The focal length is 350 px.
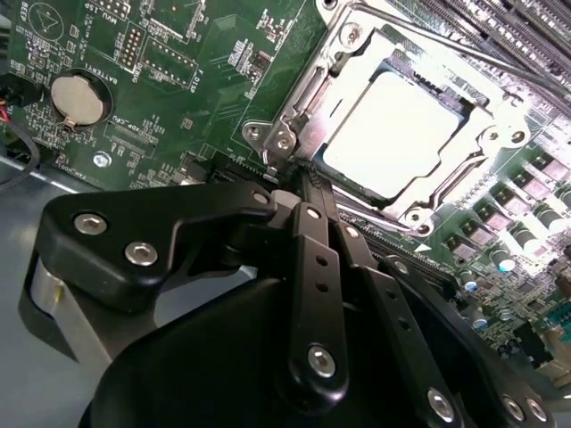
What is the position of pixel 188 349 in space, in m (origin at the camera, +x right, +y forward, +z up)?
(-0.018, 0.064, -0.025)

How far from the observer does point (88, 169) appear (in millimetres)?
164

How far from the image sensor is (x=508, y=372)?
3.51 inches

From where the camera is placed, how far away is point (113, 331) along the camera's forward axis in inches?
2.64

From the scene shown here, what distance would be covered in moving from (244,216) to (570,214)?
0.521 ft

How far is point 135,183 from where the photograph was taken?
0.167 m

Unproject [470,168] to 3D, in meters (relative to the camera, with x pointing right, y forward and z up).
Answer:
(0.080, 0.150, 0.018)

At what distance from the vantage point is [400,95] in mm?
131

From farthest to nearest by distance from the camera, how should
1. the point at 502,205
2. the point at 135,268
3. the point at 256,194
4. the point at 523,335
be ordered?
1. the point at 523,335
2. the point at 502,205
3. the point at 256,194
4. the point at 135,268

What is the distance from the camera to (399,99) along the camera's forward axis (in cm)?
13.2

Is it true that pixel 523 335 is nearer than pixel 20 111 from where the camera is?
No

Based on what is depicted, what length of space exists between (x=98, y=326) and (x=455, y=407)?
0.231 feet

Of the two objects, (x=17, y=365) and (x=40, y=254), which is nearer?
(x=40, y=254)

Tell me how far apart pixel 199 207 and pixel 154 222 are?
0.015 metres

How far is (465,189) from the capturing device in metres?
0.159

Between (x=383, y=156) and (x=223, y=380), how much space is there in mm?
112

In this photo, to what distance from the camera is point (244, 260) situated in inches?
4.39

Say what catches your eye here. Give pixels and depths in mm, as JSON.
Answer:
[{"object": "green motherboard", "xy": [179, 80], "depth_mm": 140}, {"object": "cpu", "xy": [393, 134], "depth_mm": 140}]
